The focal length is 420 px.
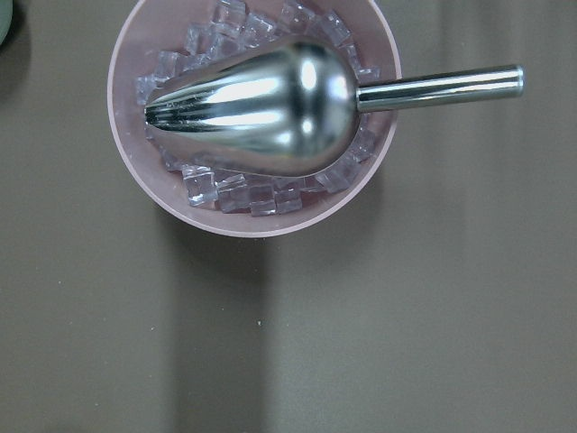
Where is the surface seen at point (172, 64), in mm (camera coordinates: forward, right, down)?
(317, -89, -115)

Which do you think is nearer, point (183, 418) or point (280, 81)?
point (280, 81)

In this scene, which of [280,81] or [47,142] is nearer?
[280,81]

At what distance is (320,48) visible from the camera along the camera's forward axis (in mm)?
266

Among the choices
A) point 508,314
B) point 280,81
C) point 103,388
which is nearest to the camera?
point 280,81

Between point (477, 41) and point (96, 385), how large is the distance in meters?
0.461

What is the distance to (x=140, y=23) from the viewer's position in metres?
0.293

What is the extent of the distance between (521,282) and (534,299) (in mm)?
18

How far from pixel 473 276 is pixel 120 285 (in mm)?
316

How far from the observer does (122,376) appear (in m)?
0.381

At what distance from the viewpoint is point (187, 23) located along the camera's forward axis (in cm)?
32.4

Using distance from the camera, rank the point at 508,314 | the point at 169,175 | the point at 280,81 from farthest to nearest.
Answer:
the point at 508,314, the point at 169,175, the point at 280,81

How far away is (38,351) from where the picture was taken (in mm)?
387

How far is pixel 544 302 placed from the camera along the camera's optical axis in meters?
0.357

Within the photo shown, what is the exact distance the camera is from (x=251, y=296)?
374mm

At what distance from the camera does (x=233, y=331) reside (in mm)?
375

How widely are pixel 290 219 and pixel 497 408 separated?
246 millimetres

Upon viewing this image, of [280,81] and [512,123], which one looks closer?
[280,81]

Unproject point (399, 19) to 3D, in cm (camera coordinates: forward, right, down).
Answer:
(37.0, 9.8, -17.4)

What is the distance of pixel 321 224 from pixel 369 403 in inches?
6.40

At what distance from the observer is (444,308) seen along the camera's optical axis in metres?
0.362

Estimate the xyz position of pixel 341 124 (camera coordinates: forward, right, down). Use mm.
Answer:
(263, 33, -57)

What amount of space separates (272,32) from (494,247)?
10.11 inches
